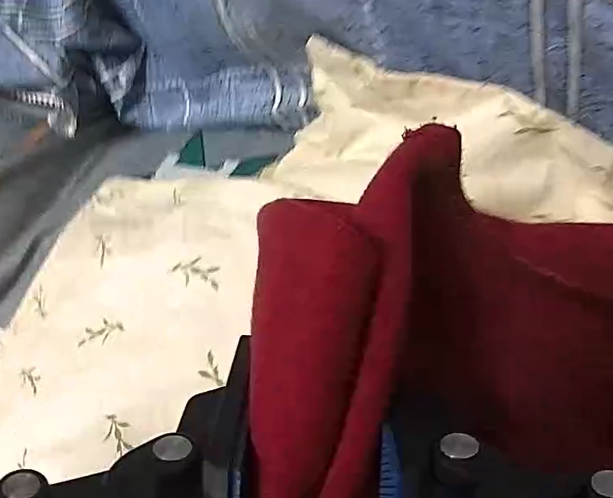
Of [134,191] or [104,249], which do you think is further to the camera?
[134,191]

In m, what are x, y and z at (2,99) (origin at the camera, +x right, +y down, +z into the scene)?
(-0.198, -0.095, 0.277)

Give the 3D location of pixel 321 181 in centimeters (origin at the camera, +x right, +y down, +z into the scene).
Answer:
(0.6, -2.9, 22.0)

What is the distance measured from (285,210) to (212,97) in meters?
0.204

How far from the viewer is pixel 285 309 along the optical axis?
93 millimetres

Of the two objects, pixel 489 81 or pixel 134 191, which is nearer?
pixel 489 81

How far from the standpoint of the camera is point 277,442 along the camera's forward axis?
0.268 feet

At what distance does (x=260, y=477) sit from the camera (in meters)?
0.079

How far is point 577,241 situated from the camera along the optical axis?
15.3cm

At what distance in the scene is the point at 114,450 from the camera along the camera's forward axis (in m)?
0.174

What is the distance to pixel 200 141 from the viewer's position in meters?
0.298

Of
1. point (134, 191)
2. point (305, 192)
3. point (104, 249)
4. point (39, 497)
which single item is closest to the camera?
point (39, 497)

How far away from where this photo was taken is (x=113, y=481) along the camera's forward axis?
6.8cm

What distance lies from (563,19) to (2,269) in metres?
0.322

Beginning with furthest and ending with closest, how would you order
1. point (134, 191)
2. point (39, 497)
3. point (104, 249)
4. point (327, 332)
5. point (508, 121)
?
point (134, 191) → point (104, 249) → point (508, 121) → point (327, 332) → point (39, 497)

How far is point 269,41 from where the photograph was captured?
22.4cm

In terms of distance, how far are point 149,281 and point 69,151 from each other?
144mm

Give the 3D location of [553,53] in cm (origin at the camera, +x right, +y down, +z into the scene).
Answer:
(8.9, -6.9, 15.7)

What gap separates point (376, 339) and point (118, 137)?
28.5 cm

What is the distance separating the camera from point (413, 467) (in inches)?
2.98

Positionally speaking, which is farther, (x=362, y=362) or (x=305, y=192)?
(x=305, y=192)

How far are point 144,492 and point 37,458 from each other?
6.34 inches

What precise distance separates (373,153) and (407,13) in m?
0.065
